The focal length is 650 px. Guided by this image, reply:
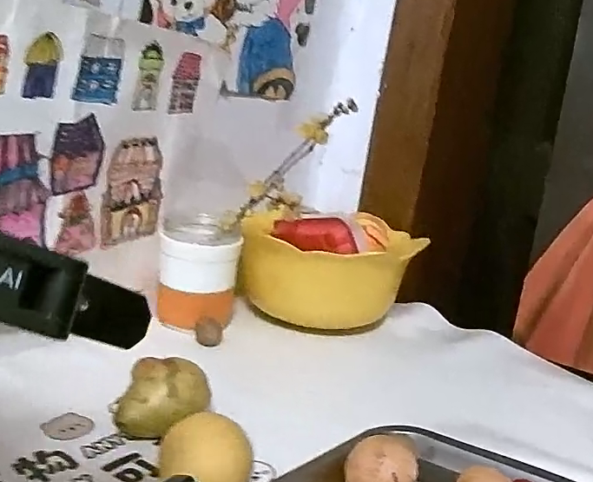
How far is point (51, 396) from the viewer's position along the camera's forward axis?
47.0cm

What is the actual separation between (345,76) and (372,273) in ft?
1.012

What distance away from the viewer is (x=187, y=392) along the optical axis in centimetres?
43.1

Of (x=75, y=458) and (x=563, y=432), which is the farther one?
(x=563, y=432)

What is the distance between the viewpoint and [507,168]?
932 millimetres

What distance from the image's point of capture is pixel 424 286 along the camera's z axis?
2.865 feet

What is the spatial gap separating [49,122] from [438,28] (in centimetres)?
47.3

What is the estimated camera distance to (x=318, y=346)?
64.5 centimetres

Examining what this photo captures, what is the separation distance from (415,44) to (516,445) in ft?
1.646

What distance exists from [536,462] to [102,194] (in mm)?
436

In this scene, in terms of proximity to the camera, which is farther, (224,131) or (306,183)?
(306,183)

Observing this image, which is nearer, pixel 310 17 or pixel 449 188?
pixel 310 17

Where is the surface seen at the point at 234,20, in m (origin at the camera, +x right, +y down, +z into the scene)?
(-0.071, -0.234, 0.664)

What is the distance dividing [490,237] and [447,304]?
122 millimetres

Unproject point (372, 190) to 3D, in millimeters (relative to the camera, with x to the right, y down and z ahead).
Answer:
(95, -64, 822)

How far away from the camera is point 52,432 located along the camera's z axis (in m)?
0.420

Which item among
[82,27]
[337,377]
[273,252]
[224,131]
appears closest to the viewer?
[82,27]

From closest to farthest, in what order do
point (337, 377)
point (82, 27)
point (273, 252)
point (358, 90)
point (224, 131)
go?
1. point (82, 27)
2. point (337, 377)
3. point (273, 252)
4. point (224, 131)
5. point (358, 90)

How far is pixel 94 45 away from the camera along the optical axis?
526 mm

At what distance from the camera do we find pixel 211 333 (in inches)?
23.95

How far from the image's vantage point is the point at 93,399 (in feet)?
1.570

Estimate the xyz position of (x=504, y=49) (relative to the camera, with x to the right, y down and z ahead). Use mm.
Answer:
(296, -289, 898)

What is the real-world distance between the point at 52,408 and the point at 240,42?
1.385 feet
